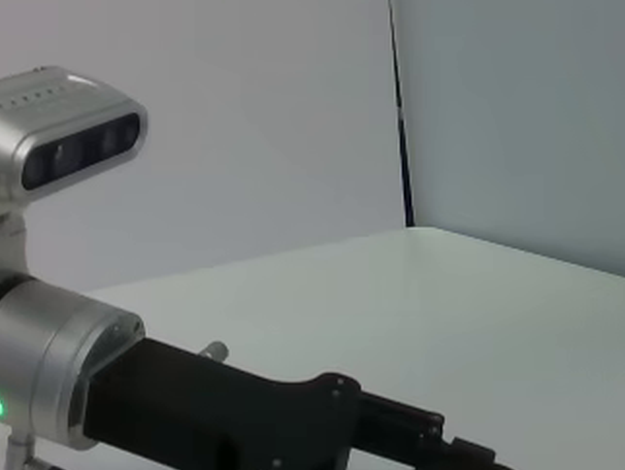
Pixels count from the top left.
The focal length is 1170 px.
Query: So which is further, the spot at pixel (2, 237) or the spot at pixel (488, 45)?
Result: spot at pixel (488, 45)
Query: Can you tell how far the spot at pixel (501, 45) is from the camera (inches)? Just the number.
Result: 33.9
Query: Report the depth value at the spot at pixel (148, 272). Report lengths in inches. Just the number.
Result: 36.0
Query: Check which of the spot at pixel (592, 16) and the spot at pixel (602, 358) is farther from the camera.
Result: spot at pixel (592, 16)
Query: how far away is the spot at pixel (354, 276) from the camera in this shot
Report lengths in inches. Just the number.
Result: 34.3
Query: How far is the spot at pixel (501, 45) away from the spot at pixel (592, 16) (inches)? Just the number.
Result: 4.1
